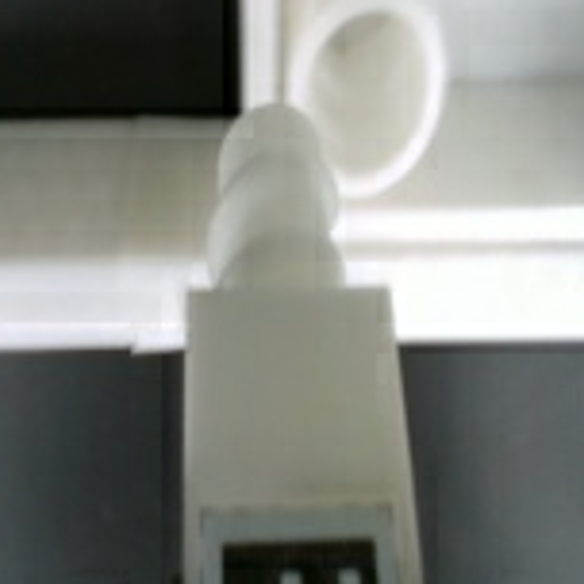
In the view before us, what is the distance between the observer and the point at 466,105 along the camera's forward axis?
6.42 inches

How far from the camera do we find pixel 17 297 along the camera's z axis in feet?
0.51

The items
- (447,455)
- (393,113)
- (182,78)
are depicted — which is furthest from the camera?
(447,455)

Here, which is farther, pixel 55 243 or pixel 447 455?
pixel 447 455

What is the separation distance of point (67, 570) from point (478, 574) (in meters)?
0.20

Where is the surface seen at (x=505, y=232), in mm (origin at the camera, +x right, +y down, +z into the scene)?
(52, -8, 152)

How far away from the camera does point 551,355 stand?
0.740ft

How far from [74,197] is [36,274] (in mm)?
16

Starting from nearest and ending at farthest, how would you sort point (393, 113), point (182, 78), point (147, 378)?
1. point (393, 113)
2. point (182, 78)
3. point (147, 378)

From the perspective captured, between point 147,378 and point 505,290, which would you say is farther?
point 147,378

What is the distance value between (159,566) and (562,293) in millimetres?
204

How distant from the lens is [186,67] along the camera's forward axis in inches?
6.45

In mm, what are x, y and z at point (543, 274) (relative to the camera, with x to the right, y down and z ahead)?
(64, -2, 159)

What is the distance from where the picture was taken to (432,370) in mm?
228

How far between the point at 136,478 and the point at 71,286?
114mm

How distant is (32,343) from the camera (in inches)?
6.39

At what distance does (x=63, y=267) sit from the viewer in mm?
152

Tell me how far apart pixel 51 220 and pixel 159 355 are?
0.230 ft

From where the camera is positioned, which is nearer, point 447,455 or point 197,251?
point 197,251

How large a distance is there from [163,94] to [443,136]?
7.5 cm

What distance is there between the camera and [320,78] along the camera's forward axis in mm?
145

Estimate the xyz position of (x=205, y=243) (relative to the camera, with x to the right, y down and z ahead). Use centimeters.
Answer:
(-2.2, -0.7, 15.5)

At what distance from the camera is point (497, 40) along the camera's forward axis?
0.16 metres
